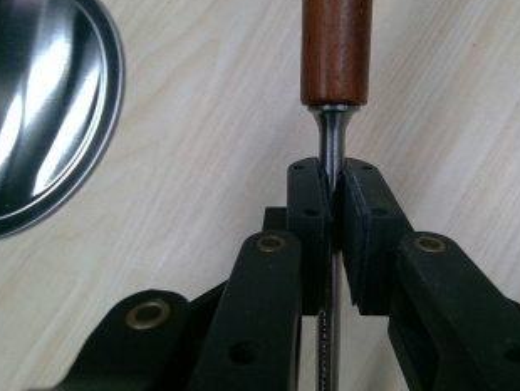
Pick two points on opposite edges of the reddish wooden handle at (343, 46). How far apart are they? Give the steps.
Physical size ≈ 1.7 cm
Edge pixels: (302, 45), (367, 47)
Apparent size = √((367 − 302)² + (47 − 45)²) = 65 px
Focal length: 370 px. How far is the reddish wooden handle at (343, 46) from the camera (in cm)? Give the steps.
Depth = focal length × physical size / apparent size = 370 × 1.7 / 65 = 9.7 cm
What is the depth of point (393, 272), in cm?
8.1
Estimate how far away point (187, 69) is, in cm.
17.4
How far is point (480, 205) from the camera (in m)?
0.145
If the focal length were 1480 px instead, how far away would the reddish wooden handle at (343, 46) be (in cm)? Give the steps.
Depth = focal length × physical size / apparent size = 1480 × 1.7 / 65 = 38.7 cm
